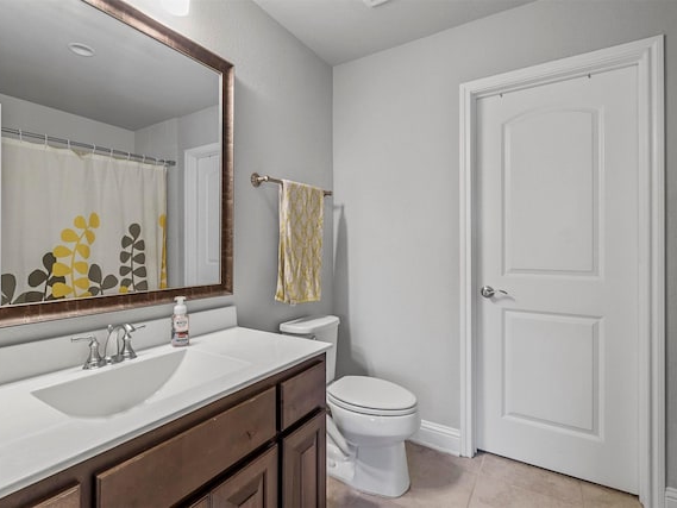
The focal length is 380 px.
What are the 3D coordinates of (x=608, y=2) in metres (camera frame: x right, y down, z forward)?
(1.18, -1.10, 1.70)

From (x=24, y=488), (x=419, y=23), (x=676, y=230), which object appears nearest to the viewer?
(x=24, y=488)

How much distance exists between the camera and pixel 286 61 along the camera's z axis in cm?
201

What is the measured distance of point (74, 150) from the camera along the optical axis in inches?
43.5

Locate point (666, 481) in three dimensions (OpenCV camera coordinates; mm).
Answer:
(1347, 934, 1610)

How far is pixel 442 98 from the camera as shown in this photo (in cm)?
209

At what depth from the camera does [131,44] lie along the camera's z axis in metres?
1.27

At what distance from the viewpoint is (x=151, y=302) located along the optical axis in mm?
1320

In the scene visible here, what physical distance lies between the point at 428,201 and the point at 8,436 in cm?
193

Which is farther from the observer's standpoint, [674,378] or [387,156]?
[387,156]

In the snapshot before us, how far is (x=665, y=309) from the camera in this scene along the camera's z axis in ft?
5.27

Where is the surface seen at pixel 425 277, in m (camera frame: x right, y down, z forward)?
(0.49, 0.13, 2.16)

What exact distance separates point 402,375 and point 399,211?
0.96m

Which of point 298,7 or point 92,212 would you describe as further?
point 298,7

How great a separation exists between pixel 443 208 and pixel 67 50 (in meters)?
1.73

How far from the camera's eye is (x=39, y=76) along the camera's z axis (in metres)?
1.04

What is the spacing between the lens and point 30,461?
1.96 feet

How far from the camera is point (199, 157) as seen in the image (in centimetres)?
151

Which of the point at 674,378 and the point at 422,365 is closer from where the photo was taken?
the point at 674,378

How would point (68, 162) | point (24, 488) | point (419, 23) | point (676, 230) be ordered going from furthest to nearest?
point (419, 23) > point (676, 230) > point (68, 162) > point (24, 488)

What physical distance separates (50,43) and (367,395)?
1724mm

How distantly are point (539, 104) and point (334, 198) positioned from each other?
3.95 feet

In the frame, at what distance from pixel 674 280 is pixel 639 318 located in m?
0.20
